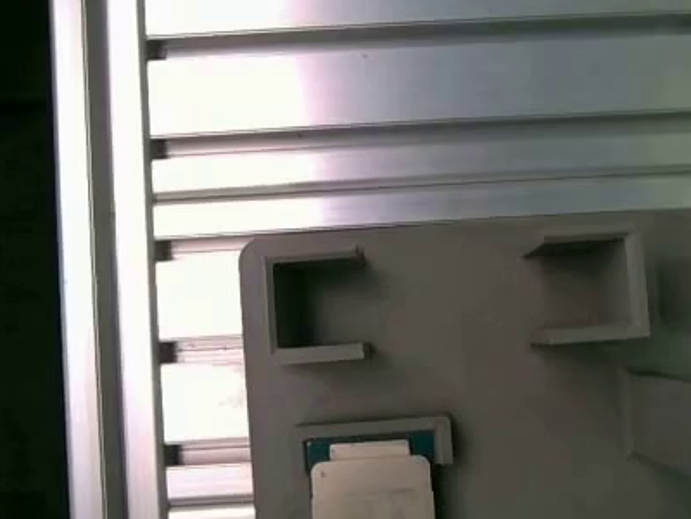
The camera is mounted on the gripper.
From the viewpoint of this photo, point (408,35) is 0.28 meters away.
Given point (275,294) and point (152,294), the farther one from the lens is point (152,294).
Straight-line distance, point (425,7) to point (211,215): 0.12 meters.
